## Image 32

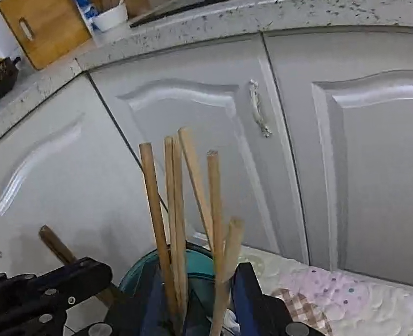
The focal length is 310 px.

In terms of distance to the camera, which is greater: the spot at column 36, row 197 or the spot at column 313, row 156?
the spot at column 36, row 197

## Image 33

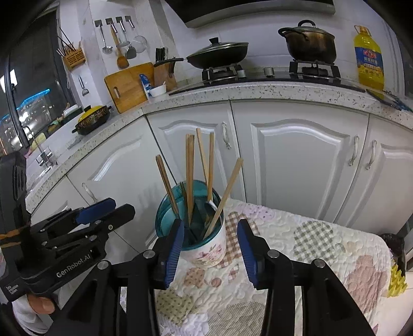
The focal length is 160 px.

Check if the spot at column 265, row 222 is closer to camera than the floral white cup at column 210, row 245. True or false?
false

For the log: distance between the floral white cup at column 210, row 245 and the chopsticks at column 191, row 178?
11.9 cm

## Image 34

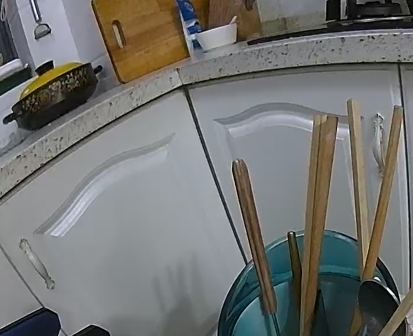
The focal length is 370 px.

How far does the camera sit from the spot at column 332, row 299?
24.4 cm

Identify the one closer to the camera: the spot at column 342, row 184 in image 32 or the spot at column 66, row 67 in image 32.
the spot at column 342, row 184 in image 32

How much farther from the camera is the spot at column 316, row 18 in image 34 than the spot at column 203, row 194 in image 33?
78.4 cm

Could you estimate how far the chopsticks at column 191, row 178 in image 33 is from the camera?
27.8 cm

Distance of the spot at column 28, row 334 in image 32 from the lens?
10.1 cm

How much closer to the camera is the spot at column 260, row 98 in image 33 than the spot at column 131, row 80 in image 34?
56.3 cm

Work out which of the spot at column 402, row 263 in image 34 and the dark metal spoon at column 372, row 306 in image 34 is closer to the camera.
the dark metal spoon at column 372, row 306 in image 34

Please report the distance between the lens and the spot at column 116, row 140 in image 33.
59.4 cm

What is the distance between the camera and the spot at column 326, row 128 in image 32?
45.5 cm

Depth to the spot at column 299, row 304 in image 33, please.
18.3 cm

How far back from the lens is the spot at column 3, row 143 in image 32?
52.4 cm

